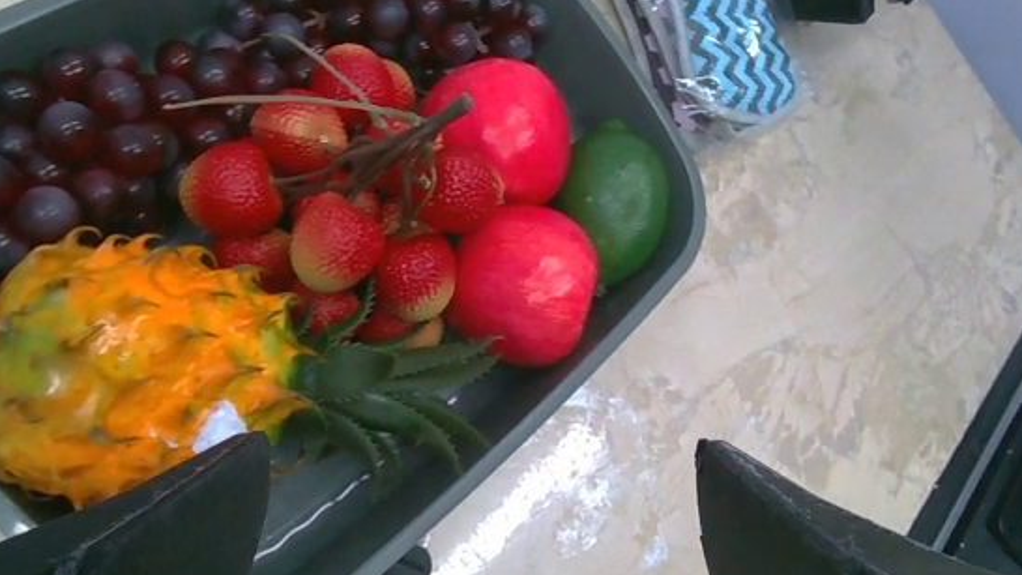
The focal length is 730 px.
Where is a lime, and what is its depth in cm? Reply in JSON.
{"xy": [613, 193], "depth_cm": 37.5}
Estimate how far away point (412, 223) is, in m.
0.315
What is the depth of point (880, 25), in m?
0.614
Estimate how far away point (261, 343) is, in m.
0.256
